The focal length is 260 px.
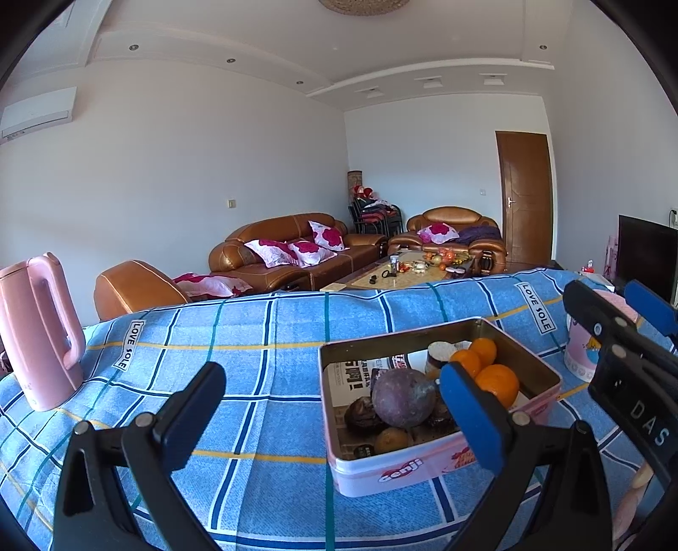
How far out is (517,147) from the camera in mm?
2747

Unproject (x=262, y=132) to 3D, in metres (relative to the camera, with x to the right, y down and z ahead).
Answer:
(-0.848, -1.941, 2.696)

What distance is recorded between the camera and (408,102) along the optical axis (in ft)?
11.080

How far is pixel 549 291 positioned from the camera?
12.23 inches

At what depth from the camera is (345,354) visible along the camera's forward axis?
0.895ft

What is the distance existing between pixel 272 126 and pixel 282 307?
3.309 meters

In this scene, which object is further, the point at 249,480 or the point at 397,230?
the point at 397,230

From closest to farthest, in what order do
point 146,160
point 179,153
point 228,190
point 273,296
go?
point 273,296 → point 146,160 → point 179,153 → point 228,190

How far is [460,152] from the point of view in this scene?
3.274 metres

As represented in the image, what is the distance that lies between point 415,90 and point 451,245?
2584 millimetres

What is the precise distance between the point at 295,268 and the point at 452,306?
1.900m

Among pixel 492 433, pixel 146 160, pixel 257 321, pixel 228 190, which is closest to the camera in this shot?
pixel 492 433

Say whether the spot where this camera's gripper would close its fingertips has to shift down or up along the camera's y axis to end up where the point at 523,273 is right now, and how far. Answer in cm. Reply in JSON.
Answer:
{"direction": "up", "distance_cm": 6.3}

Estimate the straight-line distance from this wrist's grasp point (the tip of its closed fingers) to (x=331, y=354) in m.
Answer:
0.143

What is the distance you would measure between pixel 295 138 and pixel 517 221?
3.537 m

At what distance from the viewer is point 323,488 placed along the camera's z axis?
148mm

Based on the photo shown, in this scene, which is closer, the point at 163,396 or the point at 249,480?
the point at 249,480

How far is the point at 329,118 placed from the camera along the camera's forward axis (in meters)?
3.698

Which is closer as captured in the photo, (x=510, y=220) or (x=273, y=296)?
(x=273, y=296)

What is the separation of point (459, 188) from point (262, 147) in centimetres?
293.5

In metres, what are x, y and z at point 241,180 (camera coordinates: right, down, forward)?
(-0.996, -1.218, 2.584)

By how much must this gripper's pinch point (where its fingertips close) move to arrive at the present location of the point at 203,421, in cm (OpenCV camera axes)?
(-4.6, 1.3, -5.3)

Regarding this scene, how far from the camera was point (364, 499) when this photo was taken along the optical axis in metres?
0.136

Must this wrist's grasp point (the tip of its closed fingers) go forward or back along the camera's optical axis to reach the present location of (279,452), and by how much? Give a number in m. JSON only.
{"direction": "forward", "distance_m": 0.052}

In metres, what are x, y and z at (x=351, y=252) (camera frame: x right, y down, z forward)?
(0.228, -0.430, 2.959)

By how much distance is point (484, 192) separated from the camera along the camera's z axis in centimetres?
328.2

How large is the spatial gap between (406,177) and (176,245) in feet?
11.531
